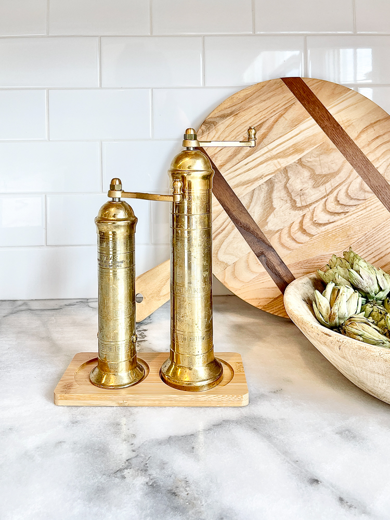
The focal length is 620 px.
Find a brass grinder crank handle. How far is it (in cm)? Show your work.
Pixel: (123, 194)
Edge pixels: (108, 191), (181, 194)
Size in pixels = sqrt((181 - 108)^2 + (194 - 191)^2) = 73 px
True size: about 7.7 cm
Distance from the camera = focal length * true size / size in pixels = 620 * 7.7 / 73 = 65.4 cm
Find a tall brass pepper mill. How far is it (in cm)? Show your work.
Pixel: (194, 268)
Edge pixels: (190, 391), (194, 131)
Size in pixels = sqrt((194 - 190)^2 + (391 - 131)^2) = 260 px
True size: about 27.6 cm
Distance from the camera = focal length * true size / size in pixels = 620 * 27.6 / 260 = 65.8 cm
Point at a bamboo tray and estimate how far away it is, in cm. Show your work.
Pixel: (149, 385)
Edge pixels: (55, 388), (246, 385)
Size in pixels = sqrt((246 - 55)^2 + (388 - 385)^2) = 191 px
True size: about 20.3 cm
Distance from the camera = focal length * true size / size in pixels = 620 * 20.3 / 191 = 65.9 cm
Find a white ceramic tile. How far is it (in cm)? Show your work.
Pixel: (82, 216)
Edge pixels: (46, 219), (148, 218)
Size in pixels = sqrt((148 - 46)^2 + (219 - 218)^2) = 102 px
True size: about 16.3 cm
Distance from the camera = focal length * true size / size in pixels = 620 * 16.3 / 102 = 99.1 cm
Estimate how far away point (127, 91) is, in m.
0.965
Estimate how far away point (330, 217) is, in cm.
89.8
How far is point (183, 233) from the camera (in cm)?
65.5
